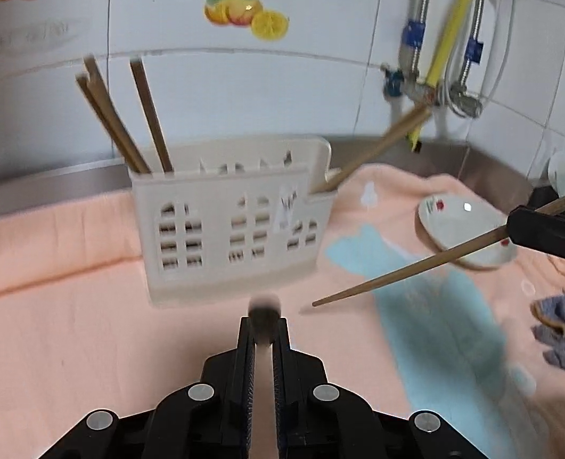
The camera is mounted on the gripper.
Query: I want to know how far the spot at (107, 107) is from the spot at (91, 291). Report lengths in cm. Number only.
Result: 21.2
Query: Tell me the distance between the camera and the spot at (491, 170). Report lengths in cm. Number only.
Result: 55.8
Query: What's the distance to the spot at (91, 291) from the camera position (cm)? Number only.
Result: 30.1
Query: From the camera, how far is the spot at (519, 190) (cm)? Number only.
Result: 50.5
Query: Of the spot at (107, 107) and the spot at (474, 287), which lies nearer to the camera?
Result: spot at (107, 107)
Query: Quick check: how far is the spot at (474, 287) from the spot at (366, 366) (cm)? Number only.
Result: 22.3
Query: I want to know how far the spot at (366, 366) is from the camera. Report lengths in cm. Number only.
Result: 28.2
